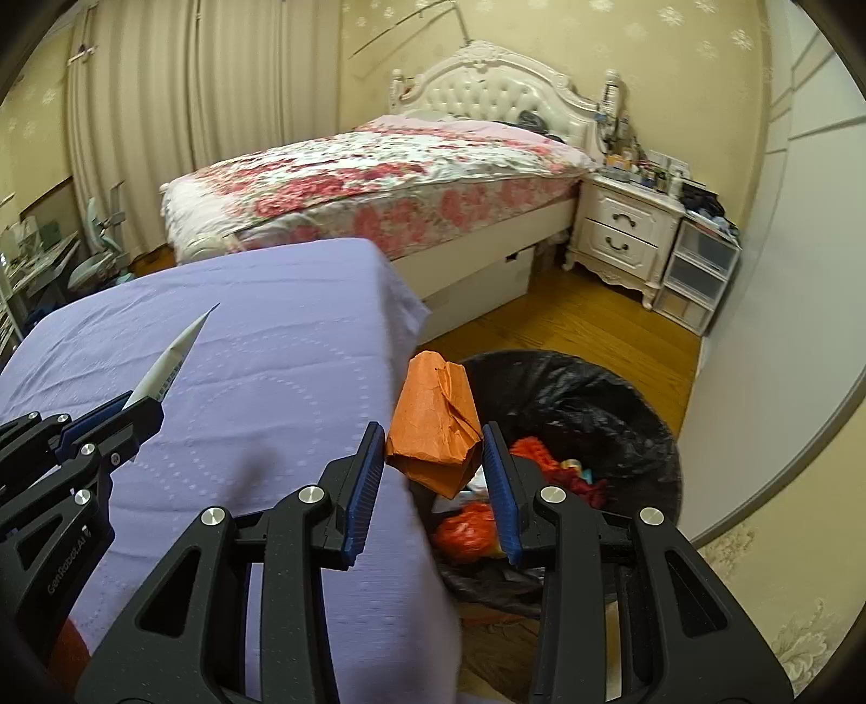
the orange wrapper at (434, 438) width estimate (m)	0.033
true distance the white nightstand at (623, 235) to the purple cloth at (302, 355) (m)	1.612
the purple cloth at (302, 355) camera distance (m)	0.240
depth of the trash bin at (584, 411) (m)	0.324
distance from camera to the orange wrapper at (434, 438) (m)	0.110
